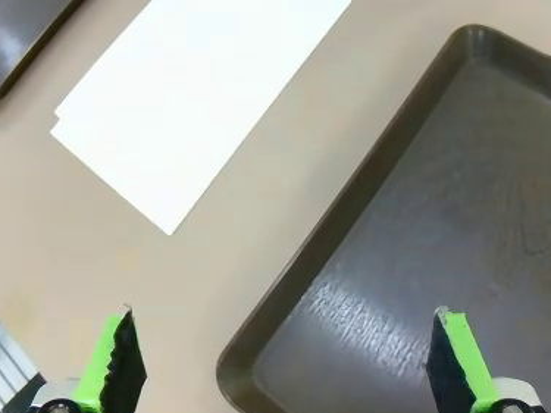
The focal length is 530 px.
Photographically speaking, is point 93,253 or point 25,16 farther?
point 25,16

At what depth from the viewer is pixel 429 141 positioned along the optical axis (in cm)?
44.3

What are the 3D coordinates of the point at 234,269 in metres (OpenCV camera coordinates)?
(-0.036, 0.055, 0.462)

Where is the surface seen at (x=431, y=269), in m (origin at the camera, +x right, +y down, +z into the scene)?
(0.125, 0.052, 0.414)

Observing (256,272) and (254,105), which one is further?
(254,105)

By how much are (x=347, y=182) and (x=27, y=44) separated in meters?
0.458

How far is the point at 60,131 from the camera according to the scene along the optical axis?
1.855ft

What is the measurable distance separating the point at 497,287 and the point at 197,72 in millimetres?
356

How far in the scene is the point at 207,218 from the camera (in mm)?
483

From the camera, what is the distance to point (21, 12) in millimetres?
637

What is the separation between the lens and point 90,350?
478 millimetres

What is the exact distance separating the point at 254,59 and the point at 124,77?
153mm

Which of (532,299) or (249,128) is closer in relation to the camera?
(532,299)

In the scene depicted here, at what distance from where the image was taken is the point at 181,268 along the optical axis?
0.477 metres

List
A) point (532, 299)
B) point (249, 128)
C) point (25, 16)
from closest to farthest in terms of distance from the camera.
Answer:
point (532, 299) < point (249, 128) < point (25, 16)

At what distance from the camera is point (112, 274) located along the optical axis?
494 mm

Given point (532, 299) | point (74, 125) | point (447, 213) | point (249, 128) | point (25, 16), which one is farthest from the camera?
point (25, 16)

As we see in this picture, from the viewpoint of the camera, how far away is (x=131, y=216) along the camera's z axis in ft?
1.662

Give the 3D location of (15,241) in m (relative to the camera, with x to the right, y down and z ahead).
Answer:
(-0.286, 0.042, 0.539)

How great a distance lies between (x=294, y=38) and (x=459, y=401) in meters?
0.458

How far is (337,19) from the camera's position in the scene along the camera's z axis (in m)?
0.508

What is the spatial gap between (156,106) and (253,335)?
0.850 ft

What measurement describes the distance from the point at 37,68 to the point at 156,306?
351mm
